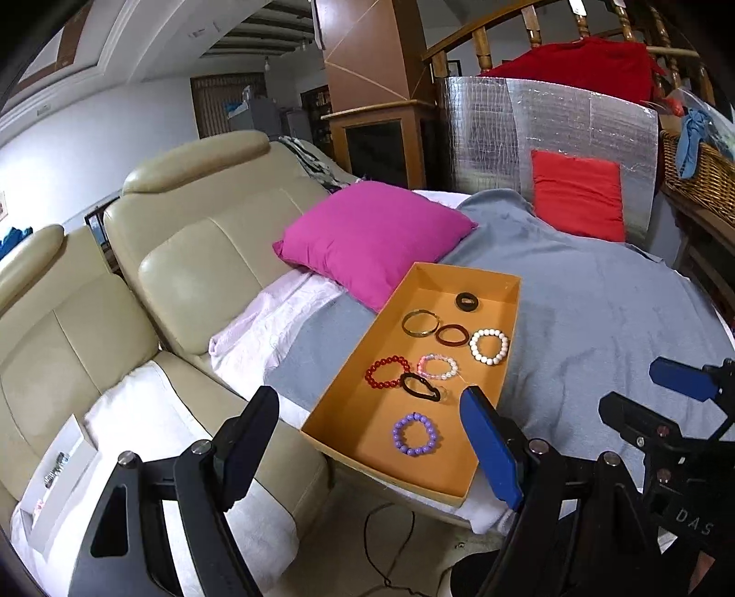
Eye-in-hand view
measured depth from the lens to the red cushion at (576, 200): 77 centimetres
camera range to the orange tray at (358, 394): 39 centimetres
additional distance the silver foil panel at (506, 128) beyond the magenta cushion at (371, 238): 34 centimetres
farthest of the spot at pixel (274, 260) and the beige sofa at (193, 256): the spot at pixel (274, 260)
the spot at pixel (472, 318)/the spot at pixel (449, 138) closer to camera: the spot at pixel (472, 318)
